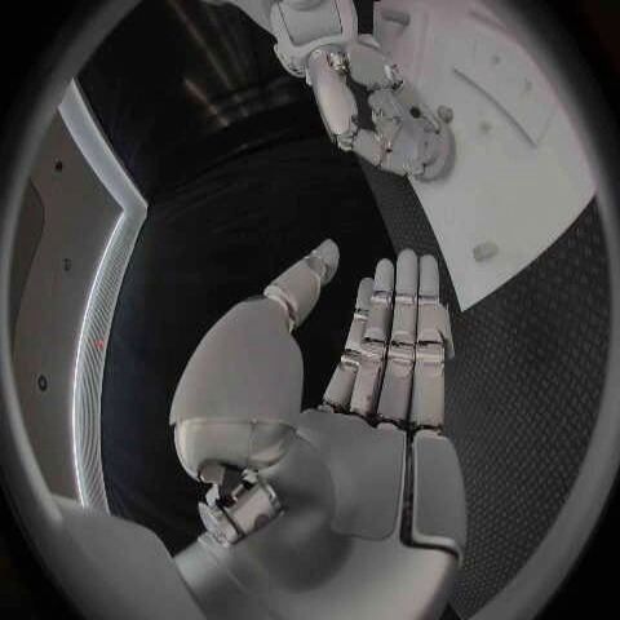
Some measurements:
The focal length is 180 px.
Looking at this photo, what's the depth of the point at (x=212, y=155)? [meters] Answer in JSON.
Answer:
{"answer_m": 1.166}
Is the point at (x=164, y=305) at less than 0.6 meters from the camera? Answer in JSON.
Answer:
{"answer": false}
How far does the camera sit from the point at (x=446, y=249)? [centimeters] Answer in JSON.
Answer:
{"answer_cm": 19.0}
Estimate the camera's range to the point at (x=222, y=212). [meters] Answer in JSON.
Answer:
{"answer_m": 0.980}
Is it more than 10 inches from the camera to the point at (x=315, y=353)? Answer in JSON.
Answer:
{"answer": true}
